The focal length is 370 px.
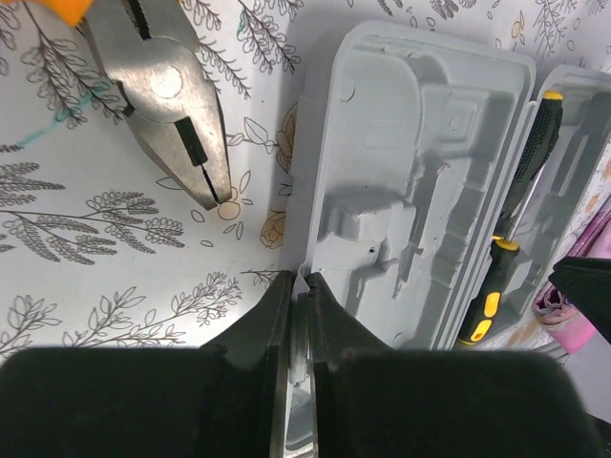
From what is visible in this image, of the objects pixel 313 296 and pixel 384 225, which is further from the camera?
pixel 384 225

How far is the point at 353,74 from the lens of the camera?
0.138 metres

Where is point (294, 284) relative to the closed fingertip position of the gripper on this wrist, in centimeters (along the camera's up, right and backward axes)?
(0.0, -0.1, 1.6)

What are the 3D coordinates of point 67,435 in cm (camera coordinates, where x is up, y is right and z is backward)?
(-1.6, -1.9, -2.9)

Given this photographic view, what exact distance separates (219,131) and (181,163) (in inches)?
0.55

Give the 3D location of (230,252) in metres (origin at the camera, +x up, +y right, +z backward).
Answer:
(-0.007, -0.030, -0.145)

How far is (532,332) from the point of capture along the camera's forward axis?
0.450 m

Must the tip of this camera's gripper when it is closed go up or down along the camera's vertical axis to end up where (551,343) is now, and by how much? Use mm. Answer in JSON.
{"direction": "down", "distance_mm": 139}

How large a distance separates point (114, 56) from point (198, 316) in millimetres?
99

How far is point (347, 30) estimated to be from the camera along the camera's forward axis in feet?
0.388

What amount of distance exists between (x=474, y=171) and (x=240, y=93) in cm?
13.1

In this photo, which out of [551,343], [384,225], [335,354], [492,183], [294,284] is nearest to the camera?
[335,354]

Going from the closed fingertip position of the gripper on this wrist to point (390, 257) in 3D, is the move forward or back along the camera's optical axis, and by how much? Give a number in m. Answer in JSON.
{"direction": "forward", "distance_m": 0.031}

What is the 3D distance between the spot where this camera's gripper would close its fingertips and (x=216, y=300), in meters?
0.035

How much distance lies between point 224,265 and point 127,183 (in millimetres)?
49

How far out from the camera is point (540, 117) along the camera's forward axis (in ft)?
0.639

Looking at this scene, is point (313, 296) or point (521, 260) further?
point (521, 260)

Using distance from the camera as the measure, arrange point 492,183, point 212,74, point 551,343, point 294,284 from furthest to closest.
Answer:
point 551,343 → point 492,183 → point 294,284 → point 212,74

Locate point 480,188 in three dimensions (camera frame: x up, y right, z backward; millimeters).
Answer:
(24, 90, -193)

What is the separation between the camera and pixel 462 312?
234 millimetres

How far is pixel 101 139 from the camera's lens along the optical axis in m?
0.104

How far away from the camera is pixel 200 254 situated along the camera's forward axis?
13.8cm

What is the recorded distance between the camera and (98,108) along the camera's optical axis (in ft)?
0.328

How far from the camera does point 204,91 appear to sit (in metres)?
0.098

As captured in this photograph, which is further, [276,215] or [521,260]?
[521,260]

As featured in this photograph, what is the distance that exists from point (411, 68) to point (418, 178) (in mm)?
51
